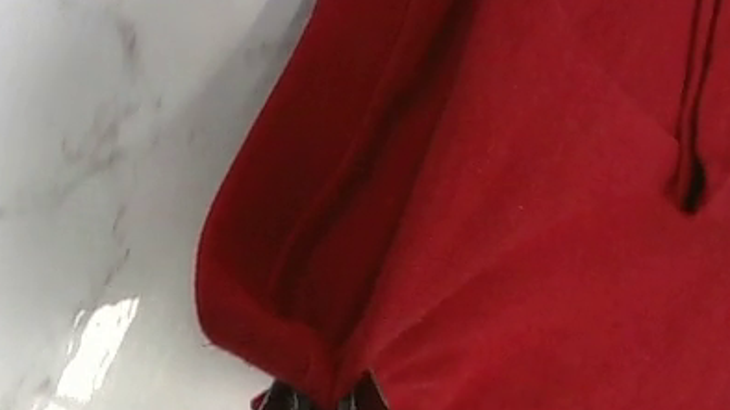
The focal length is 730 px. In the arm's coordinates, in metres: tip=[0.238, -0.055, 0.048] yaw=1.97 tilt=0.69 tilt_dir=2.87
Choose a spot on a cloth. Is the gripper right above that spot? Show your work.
Cloth: pixel (573, 175)
Where the gripper would land: (281, 338)
Offset right in the picture ≈ 0.099 m
Offset up in the picture ≈ 0.027 m
Picture right, in the arm's axes = (cos(yaw), sin(yaw)) = (cos(1.97), sin(1.97)) = (-0.389, 0.921)
Picture up, in the arm's axes = (-sin(yaw), cos(yaw)) = (-0.921, -0.389)
Move = offset right × picture right + offset up × picture up = 0.099 × (-0.389, 0.921) + 0.027 × (-0.921, -0.389) = (-0.063, 0.081) m
Goal = tip + move = (0.238, -0.055) + (-0.063, 0.081) = (0.175, 0.026) m
Length of the move = √((-0.063)² + 0.081²) = 0.103 m
Lined up (within 0.02 m)? 0.103 ≥ 0.02, so no
